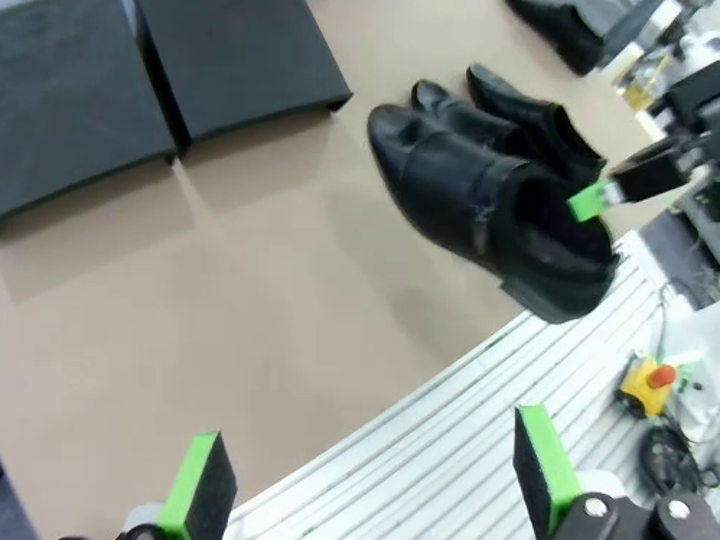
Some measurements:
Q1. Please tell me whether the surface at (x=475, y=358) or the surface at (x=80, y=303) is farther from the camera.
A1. The surface at (x=475, y=358)

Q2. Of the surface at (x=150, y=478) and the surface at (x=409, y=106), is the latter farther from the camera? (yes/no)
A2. Yes

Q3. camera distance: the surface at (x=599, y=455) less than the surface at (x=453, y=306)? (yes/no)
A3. No

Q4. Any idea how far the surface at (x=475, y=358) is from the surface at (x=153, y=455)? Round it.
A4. 48 cm

